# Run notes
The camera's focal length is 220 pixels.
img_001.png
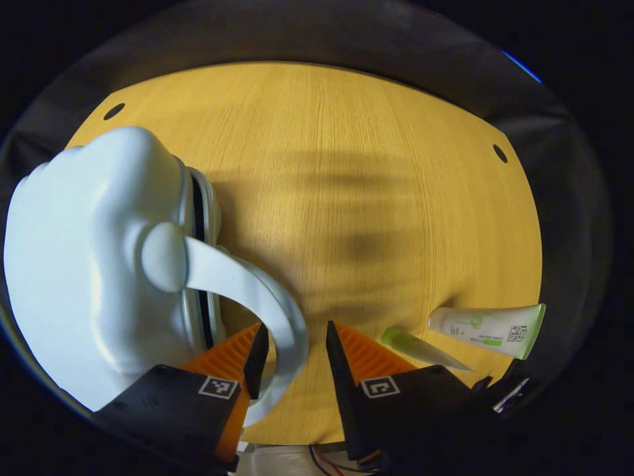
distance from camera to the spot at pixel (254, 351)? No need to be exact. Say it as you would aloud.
Nine centimetres.

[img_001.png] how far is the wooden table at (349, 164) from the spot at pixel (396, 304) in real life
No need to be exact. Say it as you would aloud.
Eighteen centimetres.

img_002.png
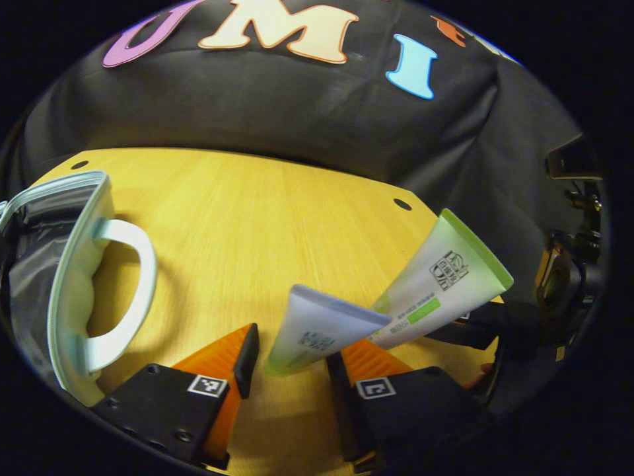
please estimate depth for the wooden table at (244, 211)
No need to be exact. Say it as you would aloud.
Twenty-eight centimetres.

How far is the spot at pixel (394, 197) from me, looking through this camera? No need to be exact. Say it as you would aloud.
Fifty-four centimetres.

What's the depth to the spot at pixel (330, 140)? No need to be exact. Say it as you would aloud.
Forty-eight centimetres.

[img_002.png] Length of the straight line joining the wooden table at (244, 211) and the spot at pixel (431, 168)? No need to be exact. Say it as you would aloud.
Sixty-one centimetres.

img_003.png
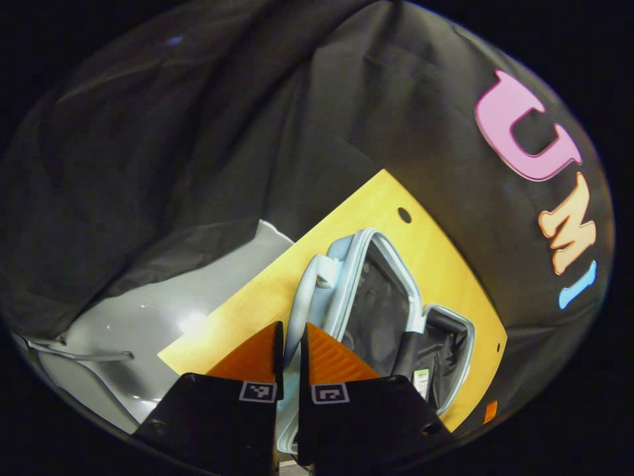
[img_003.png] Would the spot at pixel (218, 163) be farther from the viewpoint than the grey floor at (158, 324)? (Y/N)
N.

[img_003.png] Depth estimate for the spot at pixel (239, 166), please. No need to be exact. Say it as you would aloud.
Sixty-six centimetres.

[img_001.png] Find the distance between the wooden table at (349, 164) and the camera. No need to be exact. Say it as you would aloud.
Twenty-two centimetres.

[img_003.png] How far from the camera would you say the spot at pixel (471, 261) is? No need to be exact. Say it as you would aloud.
Sixty-two centimetres.

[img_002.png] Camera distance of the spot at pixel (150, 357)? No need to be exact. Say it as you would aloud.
Ten centimetres.

